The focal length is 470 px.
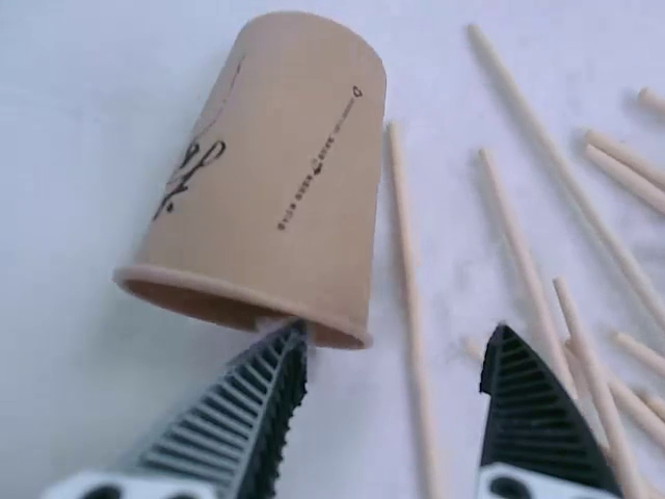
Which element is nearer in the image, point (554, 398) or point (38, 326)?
point (554, 398)

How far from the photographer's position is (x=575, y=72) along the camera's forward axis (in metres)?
0.155

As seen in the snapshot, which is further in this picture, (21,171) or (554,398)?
(21,171)

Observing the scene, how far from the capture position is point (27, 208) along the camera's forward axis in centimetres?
16.5

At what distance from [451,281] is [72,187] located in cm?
13.2

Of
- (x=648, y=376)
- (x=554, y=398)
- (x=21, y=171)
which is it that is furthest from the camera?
(x=21, y=171)

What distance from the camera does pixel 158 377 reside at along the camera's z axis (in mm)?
155

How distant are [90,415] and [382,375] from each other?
0.096 m

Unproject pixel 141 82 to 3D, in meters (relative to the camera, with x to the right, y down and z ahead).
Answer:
(-0.064, -0.057, 0.167)

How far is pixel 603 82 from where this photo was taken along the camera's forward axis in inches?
6.06

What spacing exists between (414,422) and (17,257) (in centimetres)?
14.4

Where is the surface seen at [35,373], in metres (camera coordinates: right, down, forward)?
(-0.096, 0.043, 0.159)

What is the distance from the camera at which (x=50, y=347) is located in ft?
0.521

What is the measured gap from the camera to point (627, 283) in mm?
145

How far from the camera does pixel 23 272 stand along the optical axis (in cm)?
16.3

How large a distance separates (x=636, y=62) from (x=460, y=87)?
5.7 cm

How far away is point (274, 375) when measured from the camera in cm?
10.7
